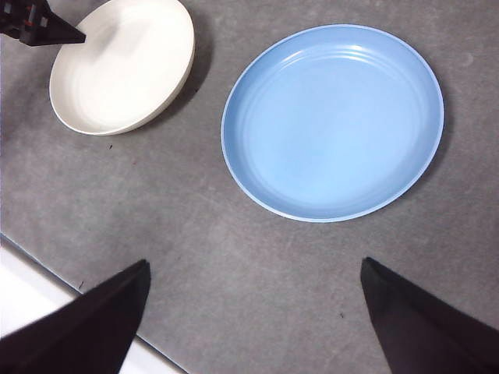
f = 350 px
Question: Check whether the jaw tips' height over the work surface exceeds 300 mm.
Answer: No.

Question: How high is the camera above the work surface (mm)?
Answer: About 316 mm.

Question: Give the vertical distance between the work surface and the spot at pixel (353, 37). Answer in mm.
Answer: About 19 mm.

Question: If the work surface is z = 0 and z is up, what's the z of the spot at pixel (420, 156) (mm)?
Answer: About 17 mm.

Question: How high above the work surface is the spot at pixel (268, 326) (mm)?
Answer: About 0 mm.

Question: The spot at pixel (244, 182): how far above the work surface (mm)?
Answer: About 17 mm.

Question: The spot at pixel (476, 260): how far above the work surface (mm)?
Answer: About 0 mm.

